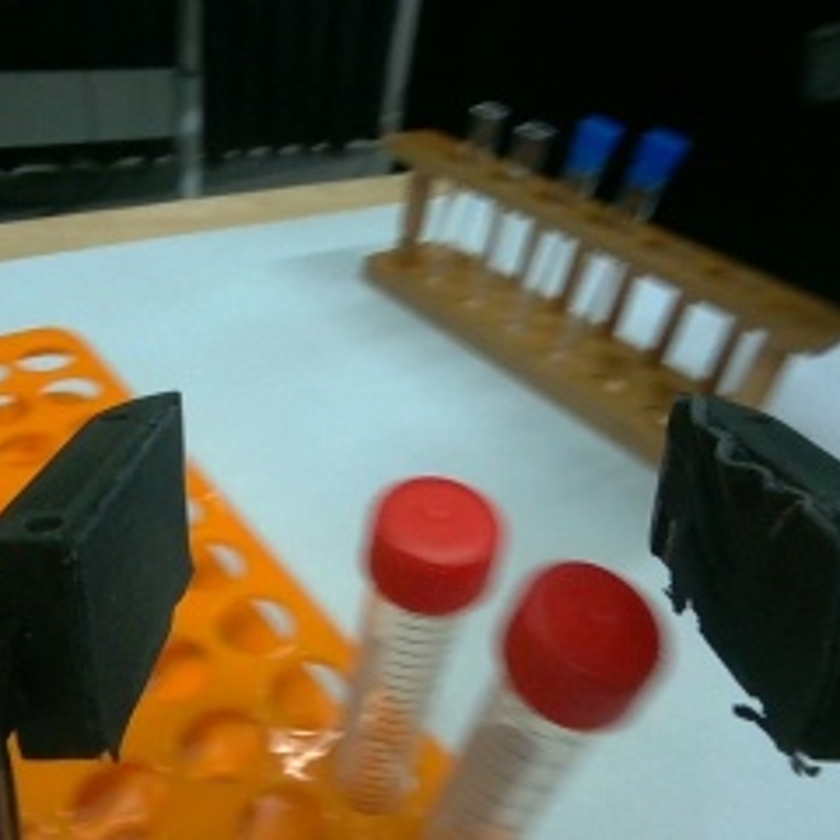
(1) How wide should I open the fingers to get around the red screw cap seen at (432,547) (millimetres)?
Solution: 18
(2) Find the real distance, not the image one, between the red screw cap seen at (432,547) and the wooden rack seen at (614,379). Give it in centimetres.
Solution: 28.8
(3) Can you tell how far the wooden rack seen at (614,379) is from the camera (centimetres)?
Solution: 37.1
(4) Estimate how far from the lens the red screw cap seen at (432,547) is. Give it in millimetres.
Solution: 111
